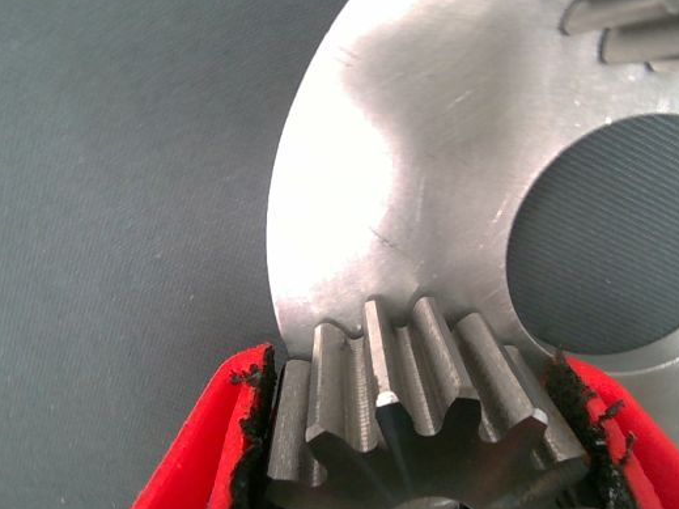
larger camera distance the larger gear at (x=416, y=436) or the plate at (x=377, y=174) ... plate
